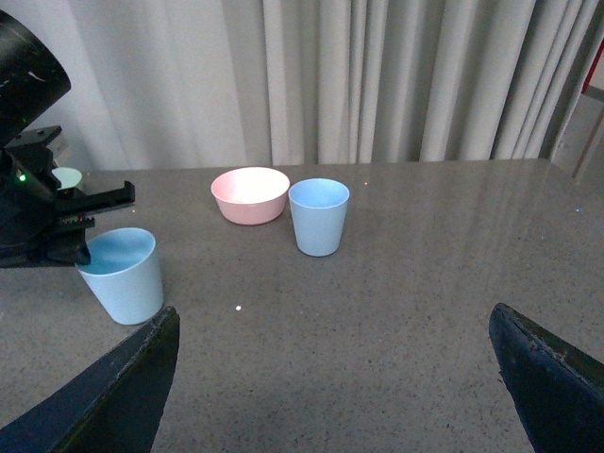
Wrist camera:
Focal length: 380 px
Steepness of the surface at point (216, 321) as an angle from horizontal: 0 degrees
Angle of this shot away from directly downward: 58 degrees
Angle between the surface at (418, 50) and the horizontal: 88 degrees
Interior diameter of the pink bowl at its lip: 0.12 meters
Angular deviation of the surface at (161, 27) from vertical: 5 degrees
